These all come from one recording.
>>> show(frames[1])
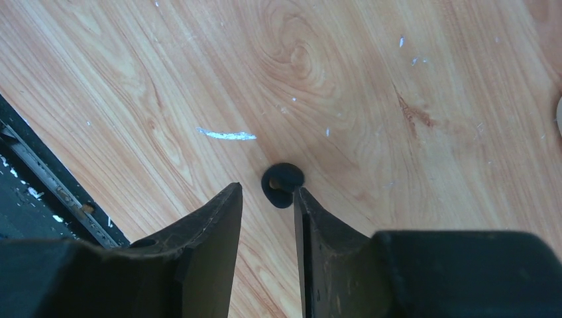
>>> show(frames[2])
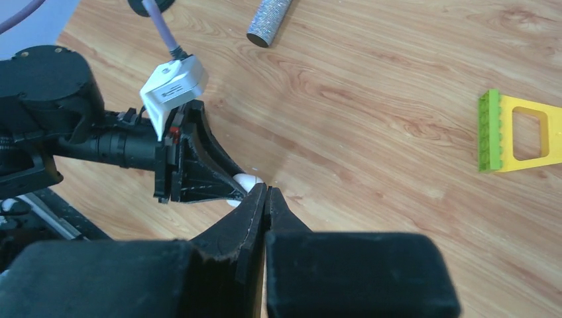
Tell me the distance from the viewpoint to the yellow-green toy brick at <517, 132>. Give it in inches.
~13.5 in.
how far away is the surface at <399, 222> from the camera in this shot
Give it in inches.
~14.1 in.
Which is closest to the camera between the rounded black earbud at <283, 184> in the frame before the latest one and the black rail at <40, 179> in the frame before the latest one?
The rounded black earbud.
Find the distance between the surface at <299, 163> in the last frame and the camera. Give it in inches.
~15.9 in.
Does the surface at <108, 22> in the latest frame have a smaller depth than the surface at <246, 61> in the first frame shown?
No.
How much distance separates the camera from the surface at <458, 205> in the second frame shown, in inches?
~13.6 in.
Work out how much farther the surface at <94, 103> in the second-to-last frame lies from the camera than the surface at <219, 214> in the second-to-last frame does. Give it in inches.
~2.5 in.
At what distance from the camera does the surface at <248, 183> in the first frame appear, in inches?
~6.7 in.
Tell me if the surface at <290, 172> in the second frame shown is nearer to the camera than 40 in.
Yes.
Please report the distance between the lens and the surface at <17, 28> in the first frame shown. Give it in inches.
~6.0 in.
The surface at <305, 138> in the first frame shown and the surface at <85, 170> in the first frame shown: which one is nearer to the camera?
The surface at <305, 138> in the first frame shown.
